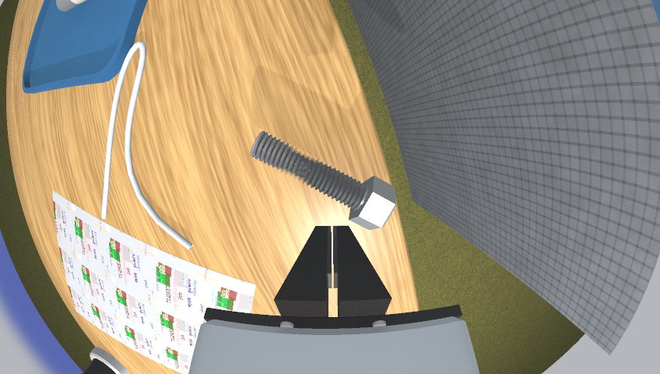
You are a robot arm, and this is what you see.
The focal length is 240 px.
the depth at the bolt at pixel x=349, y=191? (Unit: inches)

6.2 in

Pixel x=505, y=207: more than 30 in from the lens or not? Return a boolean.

false

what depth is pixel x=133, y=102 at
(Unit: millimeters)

148 mm

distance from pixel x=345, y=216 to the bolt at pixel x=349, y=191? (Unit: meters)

0.034 m

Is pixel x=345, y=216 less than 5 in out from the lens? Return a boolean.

false

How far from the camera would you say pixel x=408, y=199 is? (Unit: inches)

45.9 in

